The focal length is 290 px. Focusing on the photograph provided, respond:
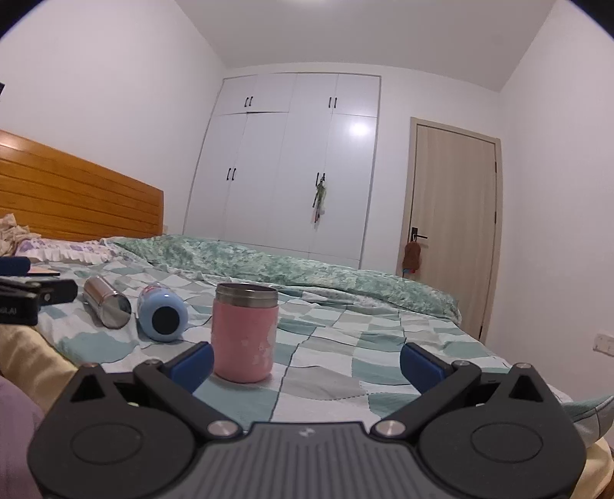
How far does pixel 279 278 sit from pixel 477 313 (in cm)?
186.0

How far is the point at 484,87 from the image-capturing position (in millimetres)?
2067

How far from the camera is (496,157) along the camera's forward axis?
2074 mm

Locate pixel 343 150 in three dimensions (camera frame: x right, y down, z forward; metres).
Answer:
(0.307, -1.117, 2.342)

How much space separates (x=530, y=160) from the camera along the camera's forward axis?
5.245ft

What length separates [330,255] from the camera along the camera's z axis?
7.772 ft

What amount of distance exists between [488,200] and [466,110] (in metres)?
0.934

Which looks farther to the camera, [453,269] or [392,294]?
[453,269]

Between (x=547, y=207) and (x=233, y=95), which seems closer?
(x=547, y=207)

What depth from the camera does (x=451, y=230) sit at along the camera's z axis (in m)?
2.181

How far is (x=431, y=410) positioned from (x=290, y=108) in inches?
114.32

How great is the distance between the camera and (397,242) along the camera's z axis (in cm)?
227.0

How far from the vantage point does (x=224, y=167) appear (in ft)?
8.382

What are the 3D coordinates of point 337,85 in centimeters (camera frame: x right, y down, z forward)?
(27.8, -188.0, 234.6)

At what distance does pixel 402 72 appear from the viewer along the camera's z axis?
7.290 feet

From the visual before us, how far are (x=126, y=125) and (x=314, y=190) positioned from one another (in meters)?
1.664

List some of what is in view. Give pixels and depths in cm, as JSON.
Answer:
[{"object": "pink cup", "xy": [244, 338], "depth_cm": 31.2}, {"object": "bed", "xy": [329, 368], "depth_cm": 40.6}]

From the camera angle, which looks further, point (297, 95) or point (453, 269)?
point (297, 95)
